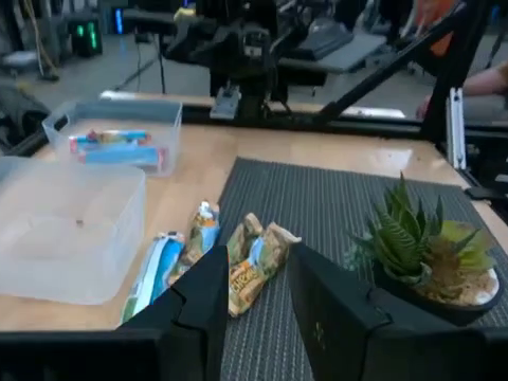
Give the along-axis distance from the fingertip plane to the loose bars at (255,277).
20.3 cm ahead.

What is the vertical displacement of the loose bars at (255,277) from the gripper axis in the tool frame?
Move 14.4 cm down.

